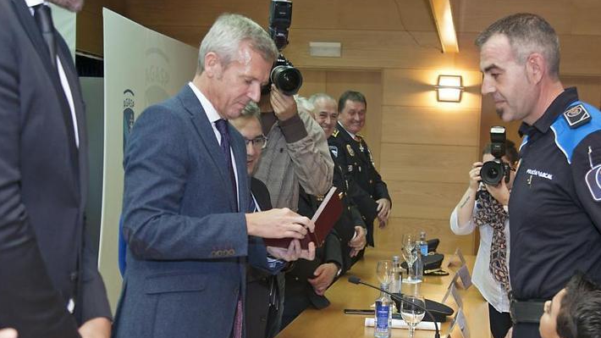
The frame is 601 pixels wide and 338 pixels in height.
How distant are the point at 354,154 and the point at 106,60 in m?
1.78

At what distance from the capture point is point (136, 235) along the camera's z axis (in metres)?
1.94

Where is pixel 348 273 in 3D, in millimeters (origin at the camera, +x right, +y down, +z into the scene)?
(254, 552, 4205)

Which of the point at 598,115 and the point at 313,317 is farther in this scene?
the point at 313,317

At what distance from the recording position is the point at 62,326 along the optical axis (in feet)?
3.86

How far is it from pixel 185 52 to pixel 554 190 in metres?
4.69

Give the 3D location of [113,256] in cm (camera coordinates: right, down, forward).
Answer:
(-115, 54, 491)

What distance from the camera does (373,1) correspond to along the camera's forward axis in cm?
774

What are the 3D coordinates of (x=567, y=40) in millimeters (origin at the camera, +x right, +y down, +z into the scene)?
(2503, -1206, 7413)

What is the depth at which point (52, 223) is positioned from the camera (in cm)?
124

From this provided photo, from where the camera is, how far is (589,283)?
1981mm

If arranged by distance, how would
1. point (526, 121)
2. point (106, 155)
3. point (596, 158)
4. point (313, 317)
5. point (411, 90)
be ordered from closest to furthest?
point (596, 158)
point (526, 121)
point (313, 317)
point (106, 155)
point (411, 90)

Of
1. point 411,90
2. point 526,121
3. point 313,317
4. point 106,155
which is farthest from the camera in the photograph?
point 411,90

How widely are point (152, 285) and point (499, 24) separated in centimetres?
121

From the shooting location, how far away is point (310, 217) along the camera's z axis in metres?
3.43

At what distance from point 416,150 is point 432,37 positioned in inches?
43.2

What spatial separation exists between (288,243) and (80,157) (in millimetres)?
938

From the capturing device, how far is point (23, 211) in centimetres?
112

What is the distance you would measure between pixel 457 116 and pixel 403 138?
1.84ft

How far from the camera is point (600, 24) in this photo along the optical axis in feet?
24.2

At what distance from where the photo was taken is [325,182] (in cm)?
342

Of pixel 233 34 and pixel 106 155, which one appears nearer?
pixel 233 34

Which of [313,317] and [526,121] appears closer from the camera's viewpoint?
[526,121]
